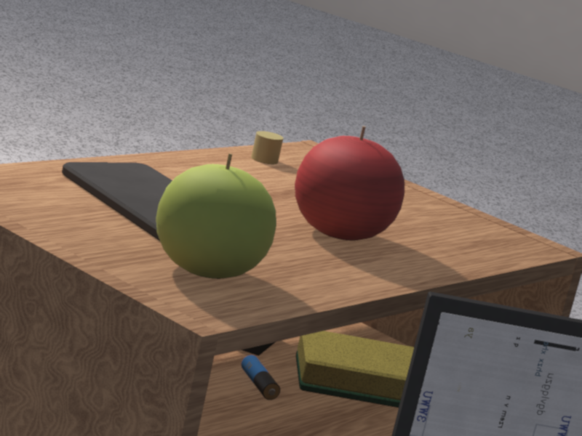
Please estimate how far the battery at (260, 377) lies from the cap at (267, 147). Answer in cm. 21.5cm
Could you estimate how far the battery at (260, 377) is from the camera? Answer in cm. 113.0cm
Please compare the cap at (267, 147) and point (489, 396) and say which is nearer to the camera. point (489, 396)
